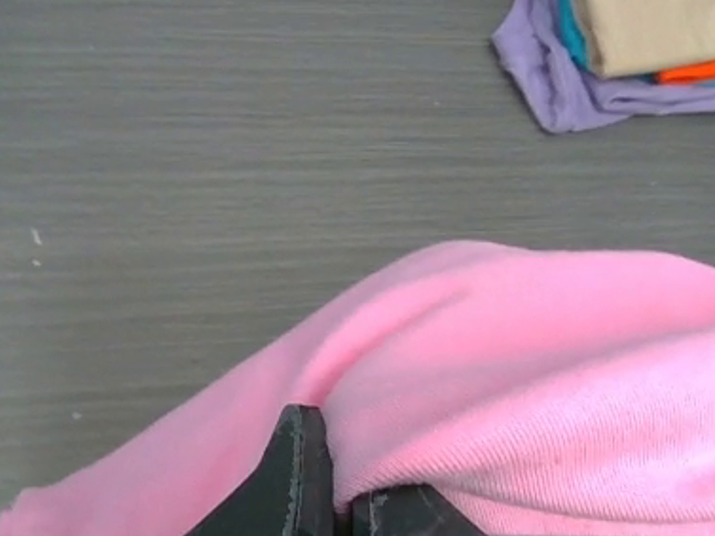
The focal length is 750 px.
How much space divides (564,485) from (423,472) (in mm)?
24

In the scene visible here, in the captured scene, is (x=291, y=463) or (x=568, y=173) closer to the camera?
(x=291, y=463)

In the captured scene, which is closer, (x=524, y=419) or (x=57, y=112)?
(x=524, y=419)

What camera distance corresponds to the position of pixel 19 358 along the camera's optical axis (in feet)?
1.454

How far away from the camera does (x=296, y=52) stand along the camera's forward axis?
1.830ft

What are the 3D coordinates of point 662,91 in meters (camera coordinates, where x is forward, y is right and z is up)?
(0.570, 0.229, 0.131)

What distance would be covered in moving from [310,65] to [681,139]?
29.2 centimetres

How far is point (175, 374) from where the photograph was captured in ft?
1.493

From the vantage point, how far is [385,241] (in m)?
0.512

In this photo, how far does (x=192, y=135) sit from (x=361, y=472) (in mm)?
447

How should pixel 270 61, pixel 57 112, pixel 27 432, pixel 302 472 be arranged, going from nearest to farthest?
pixel 302 472
pixel 27 432
pixel 57 112
pixel 270 61

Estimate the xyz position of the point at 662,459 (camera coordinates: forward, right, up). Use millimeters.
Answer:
(115, 48, -30)

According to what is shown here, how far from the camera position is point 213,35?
552 millimetres

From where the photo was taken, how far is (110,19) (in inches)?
21.36

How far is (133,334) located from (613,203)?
35.2cm

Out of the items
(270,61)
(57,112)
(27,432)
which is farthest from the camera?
(270,61)

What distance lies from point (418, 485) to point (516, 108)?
50.8cm

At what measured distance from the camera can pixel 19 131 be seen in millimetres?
499

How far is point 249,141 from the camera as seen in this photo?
52.4 cm

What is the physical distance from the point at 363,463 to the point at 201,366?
368 mm

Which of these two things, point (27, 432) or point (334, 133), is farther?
point (334, 133)

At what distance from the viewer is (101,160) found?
50.1 cm

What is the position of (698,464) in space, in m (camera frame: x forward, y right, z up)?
(0.116, 0.055, -0.032)
